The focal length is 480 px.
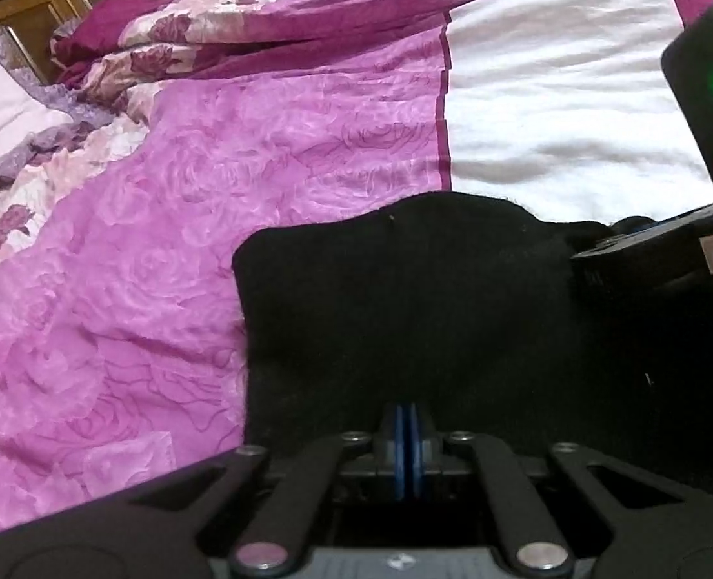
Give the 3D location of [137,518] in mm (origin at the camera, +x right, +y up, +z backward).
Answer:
(-36, -36, -65)

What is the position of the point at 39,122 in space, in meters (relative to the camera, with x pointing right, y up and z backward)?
(-0.550, 0.285, -0.658)

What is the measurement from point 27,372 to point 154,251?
132 mm

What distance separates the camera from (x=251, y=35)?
0.651 meters

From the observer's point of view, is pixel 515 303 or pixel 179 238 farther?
pixel 179 238

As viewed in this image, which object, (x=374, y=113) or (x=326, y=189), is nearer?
(x=326, y=189)

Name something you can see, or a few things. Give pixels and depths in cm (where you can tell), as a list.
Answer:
- small black garment (428, 304)
- pink rose-pattern cover (104, 264): 31.9 cm

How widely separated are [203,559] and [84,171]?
596 mm

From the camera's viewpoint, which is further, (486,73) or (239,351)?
(486,73)

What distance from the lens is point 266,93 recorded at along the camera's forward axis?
56.9 centimetres

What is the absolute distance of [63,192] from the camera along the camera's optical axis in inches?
18.42

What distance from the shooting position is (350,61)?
61.0 cm

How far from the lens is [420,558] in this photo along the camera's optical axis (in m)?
0.057

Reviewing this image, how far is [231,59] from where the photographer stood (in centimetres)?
68.0

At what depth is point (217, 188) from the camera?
0.408 meters

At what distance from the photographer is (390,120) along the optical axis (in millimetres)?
446

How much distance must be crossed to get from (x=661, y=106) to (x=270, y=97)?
17.50 inches

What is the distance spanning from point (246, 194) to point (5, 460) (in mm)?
276
